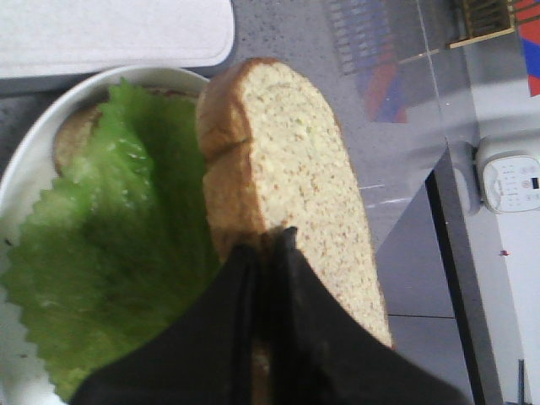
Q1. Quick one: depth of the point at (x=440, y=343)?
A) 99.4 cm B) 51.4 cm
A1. A)

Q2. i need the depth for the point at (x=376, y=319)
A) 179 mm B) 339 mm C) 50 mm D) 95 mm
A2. A)

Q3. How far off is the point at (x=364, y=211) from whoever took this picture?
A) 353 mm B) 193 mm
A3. B)

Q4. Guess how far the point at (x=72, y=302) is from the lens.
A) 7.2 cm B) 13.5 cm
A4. B)

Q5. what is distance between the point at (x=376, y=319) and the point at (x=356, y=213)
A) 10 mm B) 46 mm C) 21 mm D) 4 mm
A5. B)

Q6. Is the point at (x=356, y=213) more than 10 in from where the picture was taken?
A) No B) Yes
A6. A)

